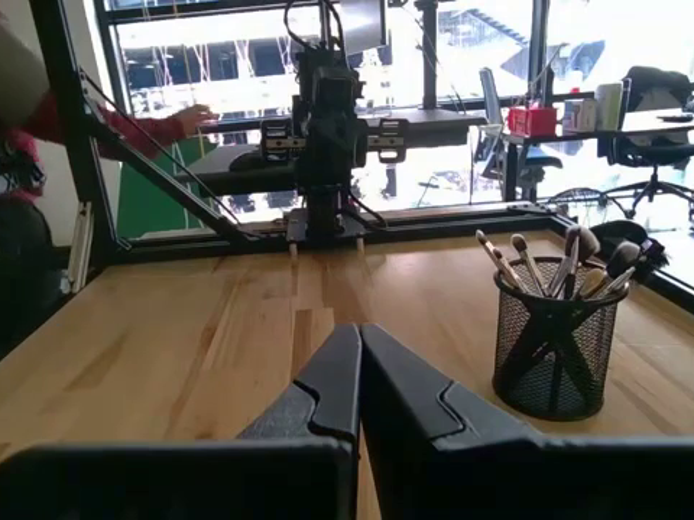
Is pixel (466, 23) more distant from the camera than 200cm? Yes.
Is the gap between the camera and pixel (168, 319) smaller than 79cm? Yes.
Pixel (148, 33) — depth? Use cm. 328.6cm.
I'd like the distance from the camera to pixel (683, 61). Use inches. 144.1in.
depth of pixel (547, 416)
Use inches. 14.0in.
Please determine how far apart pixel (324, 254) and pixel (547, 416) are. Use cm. 43.6cm.
